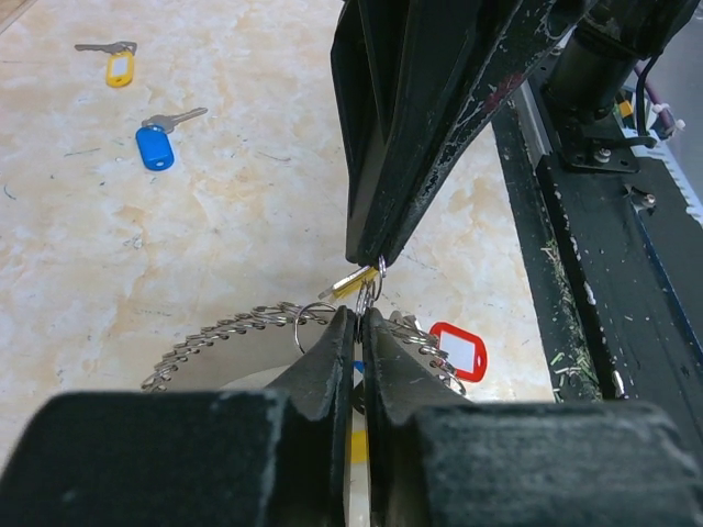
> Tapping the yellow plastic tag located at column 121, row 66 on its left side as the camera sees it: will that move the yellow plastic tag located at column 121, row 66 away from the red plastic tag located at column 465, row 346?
no
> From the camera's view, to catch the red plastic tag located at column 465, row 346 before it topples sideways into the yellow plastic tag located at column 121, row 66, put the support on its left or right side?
left
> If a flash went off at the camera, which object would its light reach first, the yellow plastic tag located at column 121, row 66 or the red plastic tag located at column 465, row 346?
the red plastic tag
